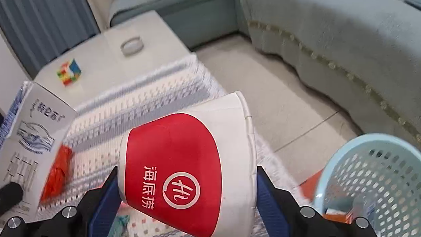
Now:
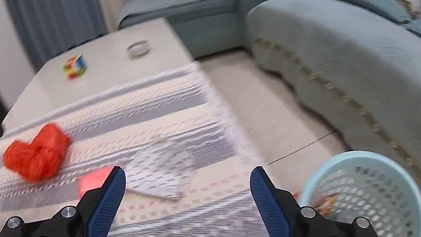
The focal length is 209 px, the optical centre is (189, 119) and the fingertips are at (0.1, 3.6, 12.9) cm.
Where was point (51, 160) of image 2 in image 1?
[54, 177]
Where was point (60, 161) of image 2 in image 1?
[63, 176]
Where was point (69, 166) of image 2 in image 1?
[73, 180]
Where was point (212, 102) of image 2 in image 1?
[217, 95]
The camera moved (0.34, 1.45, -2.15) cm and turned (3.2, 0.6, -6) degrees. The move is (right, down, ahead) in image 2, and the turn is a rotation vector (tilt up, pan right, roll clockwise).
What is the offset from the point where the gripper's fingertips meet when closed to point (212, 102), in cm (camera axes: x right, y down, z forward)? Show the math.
Match in image 1: (217, 95)
Lens distortion: small
Without the rotation = (217, 95) rotated by (-3.2, -0.6, 6) degrees = (216, 110)
Disparity in y = 110 - 102 = 8 px, too small to triangulate
Depth by eye: about 35.3 cm
Right of the camera = (x - centre x) * depth / focal length = (212 - 189) * 35.3 / 209 = 3.9 cm
Down from the camera = (y - centre y) * depth / focal length = (102 - 119) * 35.3 / 209 = -2.9 cm
From the fingertips = (right, down, depth) - fingertips = (3.9, -2.9, 35.3) - (0.1, 3.6, 12.9) = (3.8, -6.5, 22.4) cm
Between the fingers? no
